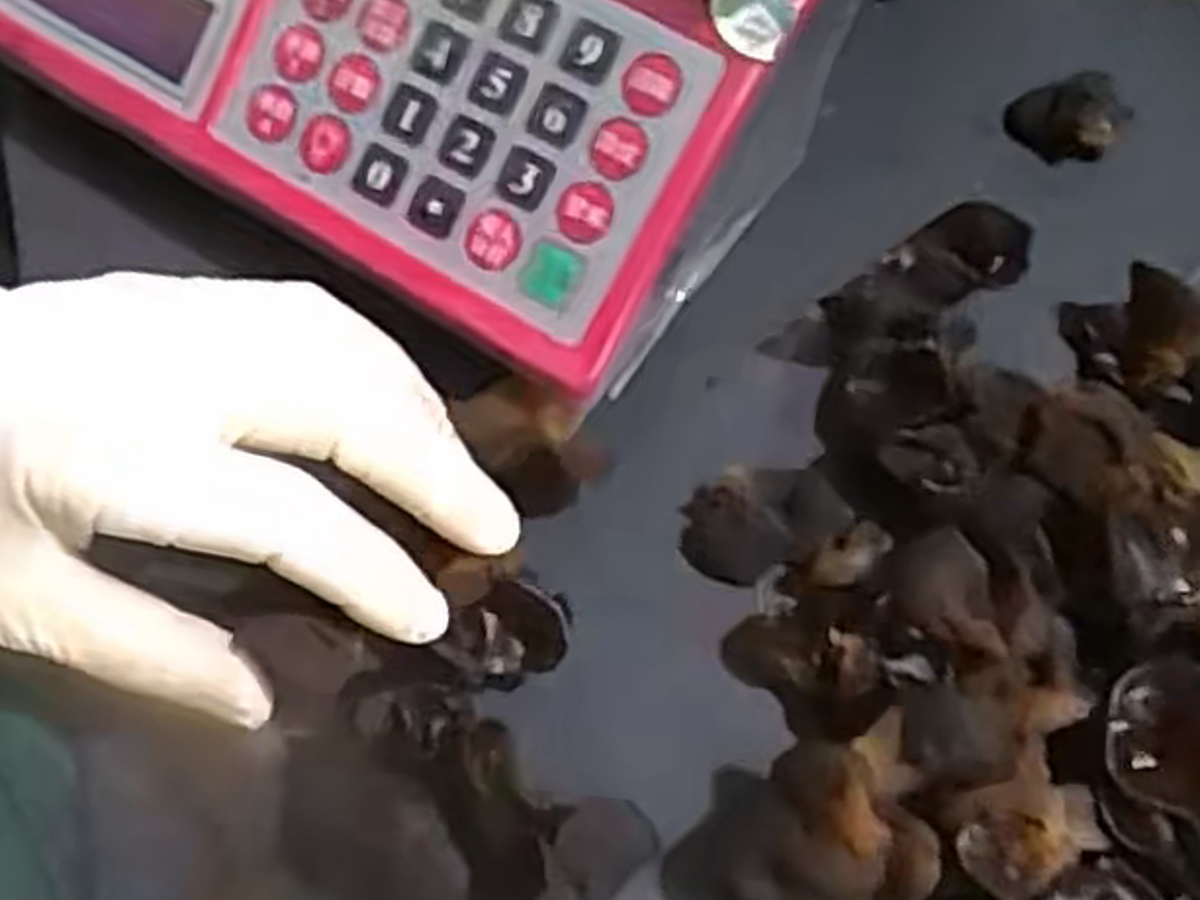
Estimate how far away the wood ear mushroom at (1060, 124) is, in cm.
36.5
